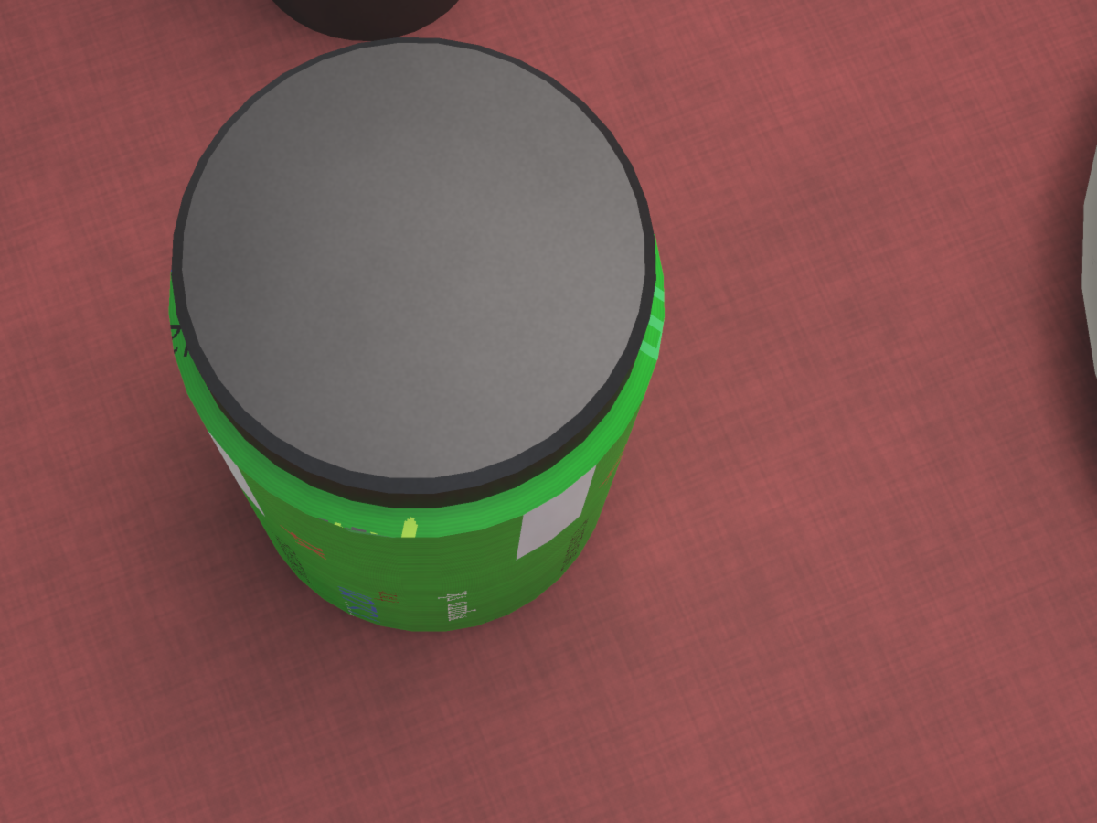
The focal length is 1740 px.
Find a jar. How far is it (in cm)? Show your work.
Position in the image: (418, 324)
Endpoints: (217, 447), (645, 199)
Size in pixels = √((645 − 217)² + (447 − 199)²) = 495 px
Physical size ≈ 8.0 cm
Depth = focal length × physical size / size in pixels = 1740 × 8.0 / 495 = 28.1 cm
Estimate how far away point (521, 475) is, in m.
0.271
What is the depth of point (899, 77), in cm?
43.8
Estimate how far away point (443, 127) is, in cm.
27.9
